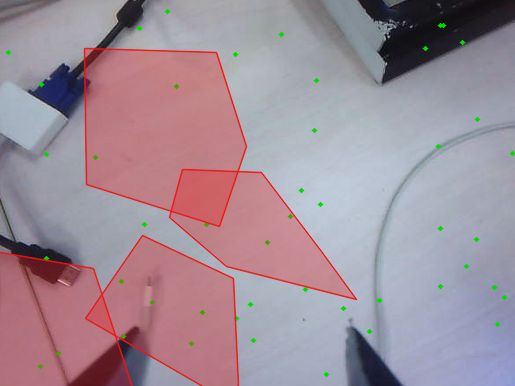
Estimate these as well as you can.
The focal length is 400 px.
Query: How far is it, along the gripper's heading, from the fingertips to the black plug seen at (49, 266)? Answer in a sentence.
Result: It's 156 mm.
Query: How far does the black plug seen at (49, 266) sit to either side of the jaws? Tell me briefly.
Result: Maybe 158 mm to the left.
